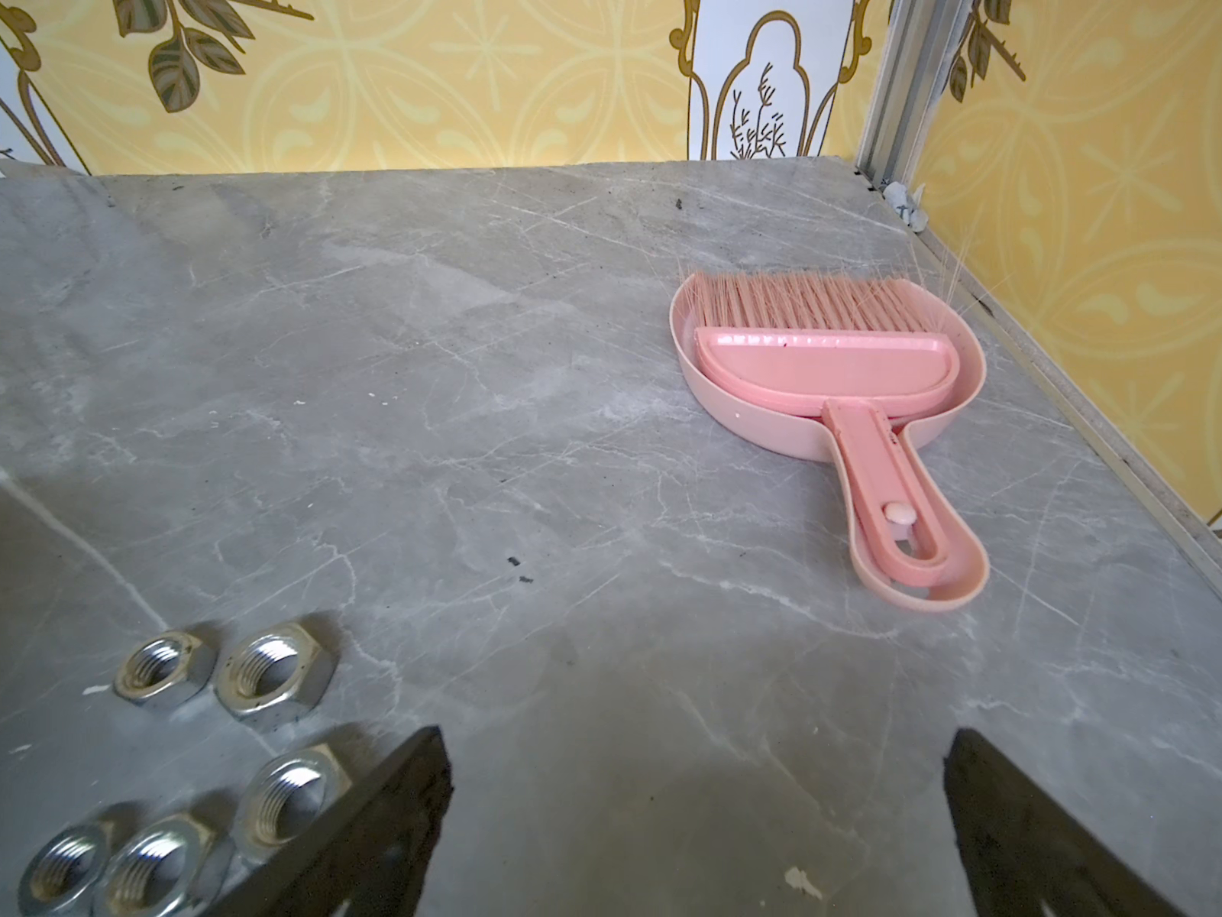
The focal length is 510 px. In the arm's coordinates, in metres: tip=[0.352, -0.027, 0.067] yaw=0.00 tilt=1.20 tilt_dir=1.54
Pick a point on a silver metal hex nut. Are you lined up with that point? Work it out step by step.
Silver metal hex nut: at (85, 864)
Where the gripper would land, going straight down: (676, 821)
Error right in the image: about -0.143 m
Error up in the image: about -0.011 m
Image right, in the arm's axes = (cos(yaw), sin(yaw)) = (cos(0.00), sin(0.00)) = (1.000, 0.000)
Image up, in the arm's axes = (-sin(yaw), cos(yaw)) = (0.000, 1.000)
Move = error right * image right + error up * image up = -0.143 * (1.000, 0.000) + (-0.011) * (0.000, 1.000) = (-0.143, -0.011) m
New position = tip + move = (0.352, -0.027) + (-0.143, -0.011) = (0.209, -0.038) m
Distance to move = sqrt((-0.143)^2 + (-0.011)^2) = 0.143 m
Lined up (within 0.02 m)? 0.143 >= 0.02, so no
